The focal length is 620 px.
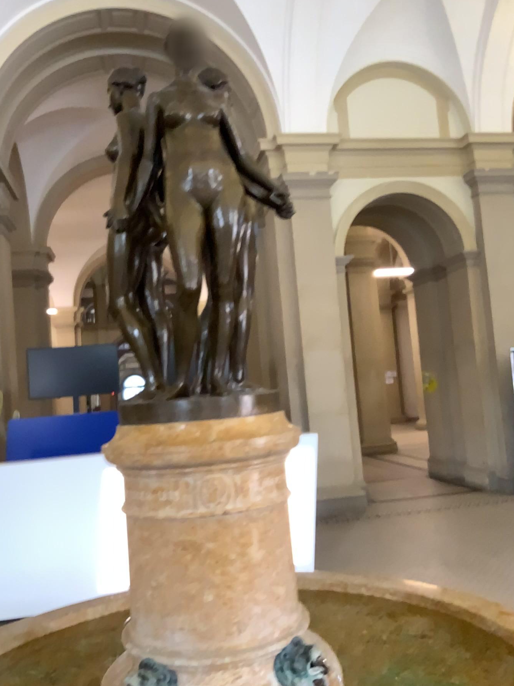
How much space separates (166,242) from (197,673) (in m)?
1.03

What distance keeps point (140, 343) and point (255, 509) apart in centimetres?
55

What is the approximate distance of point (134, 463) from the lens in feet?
4.94

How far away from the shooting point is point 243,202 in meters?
1.62

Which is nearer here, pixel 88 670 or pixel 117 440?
pixel 117 440

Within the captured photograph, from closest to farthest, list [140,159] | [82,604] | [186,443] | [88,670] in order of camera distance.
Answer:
1. [186,443]
2. [140,159]
3. [88,670]
4. [82,604]

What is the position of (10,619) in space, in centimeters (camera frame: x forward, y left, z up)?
(226, 90, -101)

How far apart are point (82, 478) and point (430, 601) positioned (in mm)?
3166

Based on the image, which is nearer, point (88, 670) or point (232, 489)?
point (232, 489)

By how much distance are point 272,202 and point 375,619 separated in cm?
150

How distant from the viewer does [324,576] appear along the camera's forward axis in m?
2.45

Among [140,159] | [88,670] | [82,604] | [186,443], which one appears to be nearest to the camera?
[186,443]

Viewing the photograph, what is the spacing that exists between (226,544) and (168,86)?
1.19 meters

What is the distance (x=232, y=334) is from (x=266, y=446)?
1.09ft

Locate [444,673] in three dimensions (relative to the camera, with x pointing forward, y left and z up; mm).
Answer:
(1804, -549, -967)

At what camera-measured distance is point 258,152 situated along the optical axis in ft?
5.68

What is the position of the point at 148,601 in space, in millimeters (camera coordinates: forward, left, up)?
(1505, 264, -631)

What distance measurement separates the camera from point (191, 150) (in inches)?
61.1

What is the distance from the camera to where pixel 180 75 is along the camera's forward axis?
1623 millimetres

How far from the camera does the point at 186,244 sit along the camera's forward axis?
1.51 m

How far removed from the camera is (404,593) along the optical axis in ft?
7.35

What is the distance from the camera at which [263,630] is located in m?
1.48
